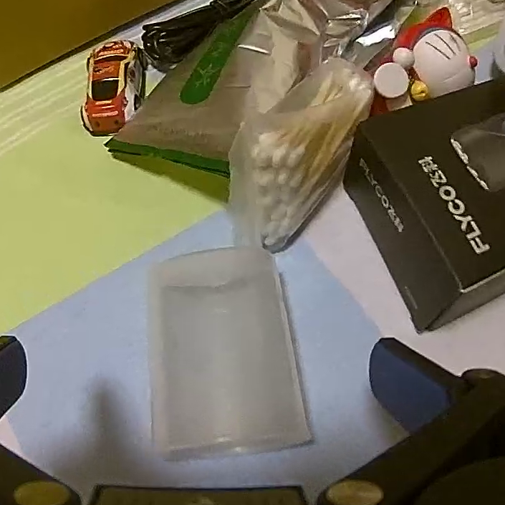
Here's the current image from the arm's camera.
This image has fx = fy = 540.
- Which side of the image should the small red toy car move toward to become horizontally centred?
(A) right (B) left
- A
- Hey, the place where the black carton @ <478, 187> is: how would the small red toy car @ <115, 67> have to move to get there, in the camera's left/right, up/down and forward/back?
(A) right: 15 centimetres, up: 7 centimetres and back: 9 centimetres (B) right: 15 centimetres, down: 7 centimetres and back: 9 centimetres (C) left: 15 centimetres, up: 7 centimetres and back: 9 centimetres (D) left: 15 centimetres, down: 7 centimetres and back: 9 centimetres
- B
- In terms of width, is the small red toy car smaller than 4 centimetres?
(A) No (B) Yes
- B
